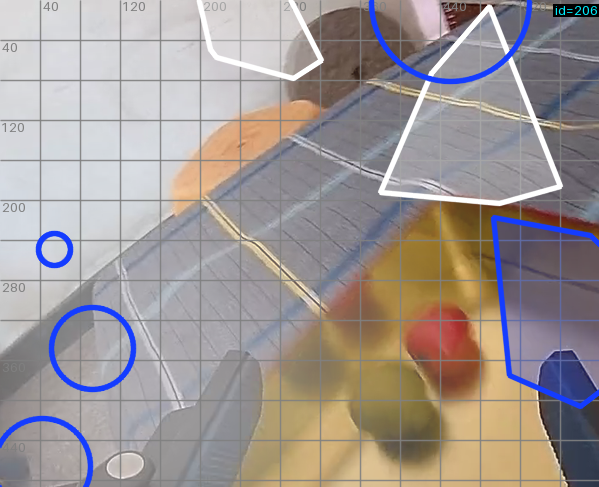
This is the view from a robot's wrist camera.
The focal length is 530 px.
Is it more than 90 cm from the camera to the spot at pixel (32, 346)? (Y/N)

Y.

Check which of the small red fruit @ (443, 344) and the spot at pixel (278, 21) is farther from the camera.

The spot at pixel (278, 21).

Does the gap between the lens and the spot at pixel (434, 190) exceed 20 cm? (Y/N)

Y.

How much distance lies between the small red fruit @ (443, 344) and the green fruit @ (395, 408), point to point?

4.2 cm.

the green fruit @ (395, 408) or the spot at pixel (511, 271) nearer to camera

The green fruit @ (395, 408).

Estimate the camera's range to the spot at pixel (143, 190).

166.1 cm.

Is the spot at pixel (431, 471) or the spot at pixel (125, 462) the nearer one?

The spot at pixel (125, 462).

